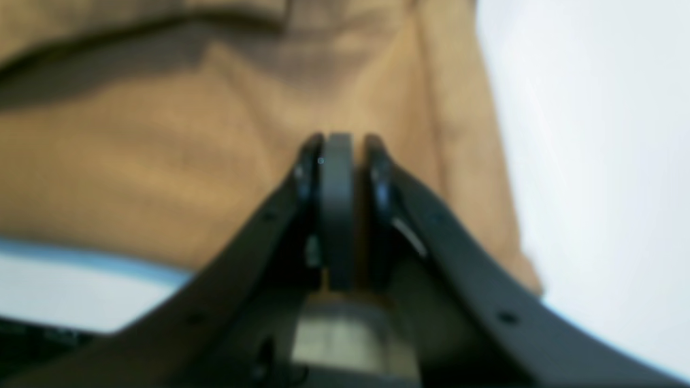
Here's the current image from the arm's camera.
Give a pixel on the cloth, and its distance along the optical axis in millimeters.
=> (122, 151), 134 mm
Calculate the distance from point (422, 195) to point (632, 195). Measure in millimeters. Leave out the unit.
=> 87
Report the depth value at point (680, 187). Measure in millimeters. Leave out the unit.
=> 122
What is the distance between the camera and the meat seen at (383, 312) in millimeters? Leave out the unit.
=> meat not visible
